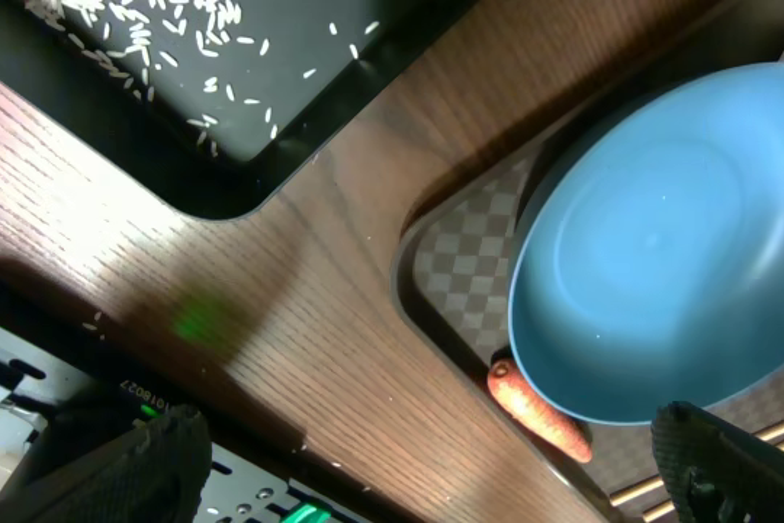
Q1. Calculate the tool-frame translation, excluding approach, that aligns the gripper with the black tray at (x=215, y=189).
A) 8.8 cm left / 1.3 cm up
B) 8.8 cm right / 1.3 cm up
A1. A)

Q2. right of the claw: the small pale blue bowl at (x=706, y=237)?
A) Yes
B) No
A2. A)

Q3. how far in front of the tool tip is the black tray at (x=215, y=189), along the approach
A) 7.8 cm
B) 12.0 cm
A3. B)

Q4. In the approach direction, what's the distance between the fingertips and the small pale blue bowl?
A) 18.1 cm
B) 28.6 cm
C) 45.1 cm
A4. A)

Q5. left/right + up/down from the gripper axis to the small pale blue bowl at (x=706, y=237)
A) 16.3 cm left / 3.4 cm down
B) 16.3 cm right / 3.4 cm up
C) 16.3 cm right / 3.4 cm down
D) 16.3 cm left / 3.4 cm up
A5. C)

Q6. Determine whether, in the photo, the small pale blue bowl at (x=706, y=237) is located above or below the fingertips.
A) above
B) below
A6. A)

